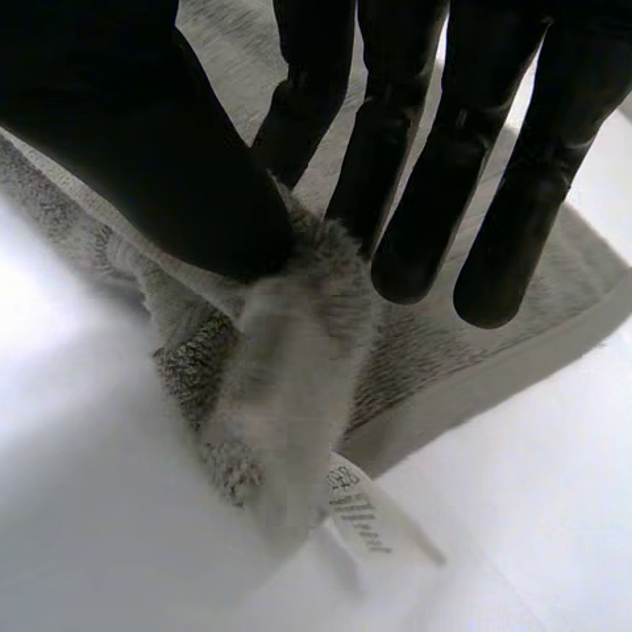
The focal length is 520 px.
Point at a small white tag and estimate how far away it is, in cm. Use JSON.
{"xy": [374, 527], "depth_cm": 16.7}
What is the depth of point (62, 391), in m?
0.149
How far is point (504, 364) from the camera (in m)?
0.235
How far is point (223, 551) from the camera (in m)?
0.147
